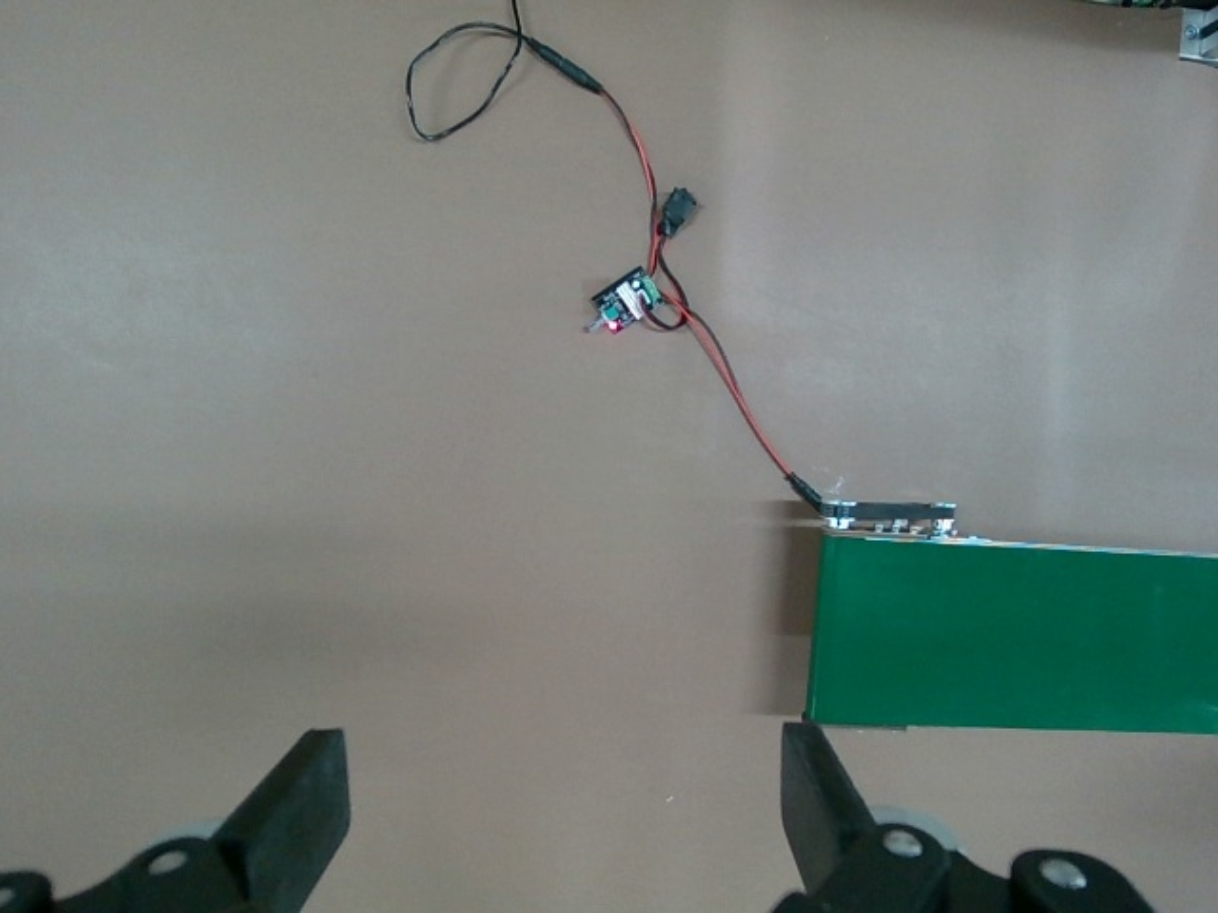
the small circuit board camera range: 59.7cm
